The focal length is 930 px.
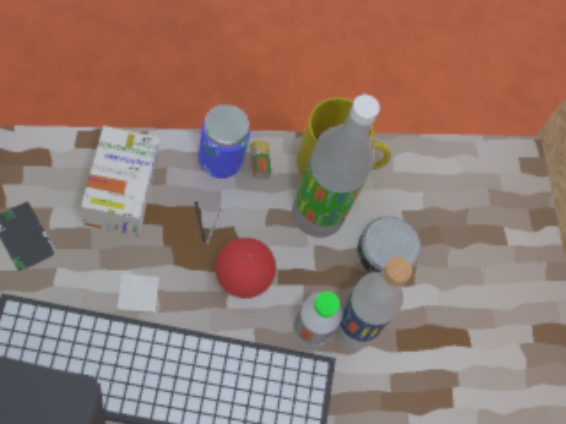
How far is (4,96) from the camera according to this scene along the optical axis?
2229 mm

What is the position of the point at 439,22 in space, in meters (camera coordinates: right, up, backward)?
(0.428, 0.520, -2.510)

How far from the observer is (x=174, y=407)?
45.52 inches

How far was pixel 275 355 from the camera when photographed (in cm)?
119.8

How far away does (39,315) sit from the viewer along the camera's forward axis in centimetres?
117.5

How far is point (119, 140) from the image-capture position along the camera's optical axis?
1.24 m

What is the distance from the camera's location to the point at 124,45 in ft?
7.66

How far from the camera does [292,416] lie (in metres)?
1.17

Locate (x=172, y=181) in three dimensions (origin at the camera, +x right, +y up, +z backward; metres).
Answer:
(-0.154, 0.043, -1.294)

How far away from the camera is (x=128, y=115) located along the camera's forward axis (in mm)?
2257

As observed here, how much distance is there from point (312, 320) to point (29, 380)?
401mm

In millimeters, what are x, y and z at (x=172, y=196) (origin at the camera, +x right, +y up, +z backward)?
(-152, 21, -1284)

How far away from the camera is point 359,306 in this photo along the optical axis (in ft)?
3.65
